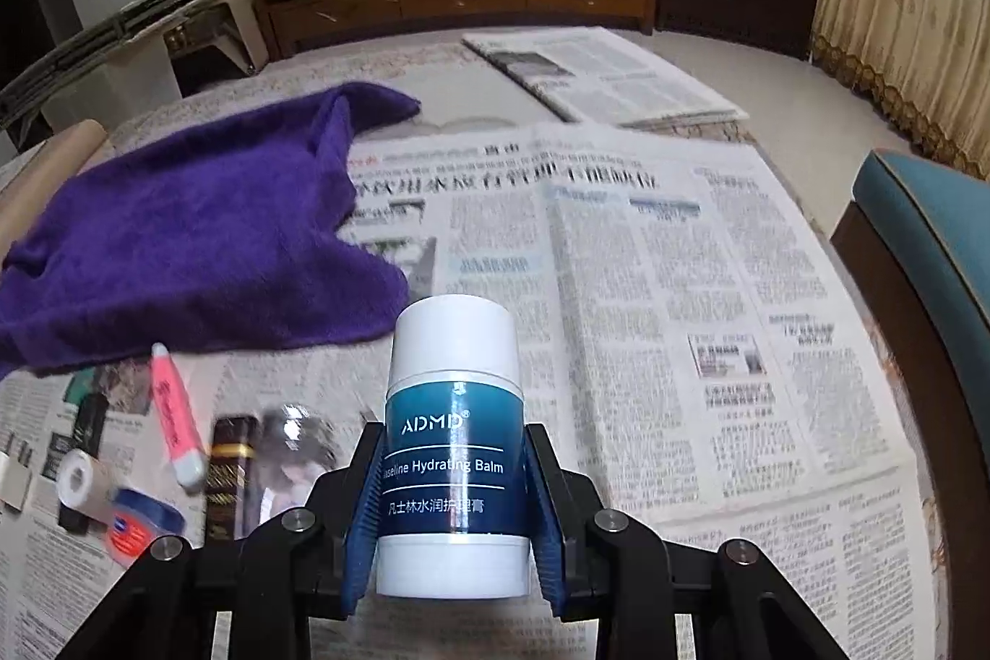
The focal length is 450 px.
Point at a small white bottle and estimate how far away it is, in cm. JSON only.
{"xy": [451, 539], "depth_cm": 8.0}
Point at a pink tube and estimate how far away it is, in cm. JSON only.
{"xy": [186, 451], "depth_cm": 16.5}
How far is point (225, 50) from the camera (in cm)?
158.4
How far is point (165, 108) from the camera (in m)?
0.485
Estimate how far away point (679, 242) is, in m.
0.225
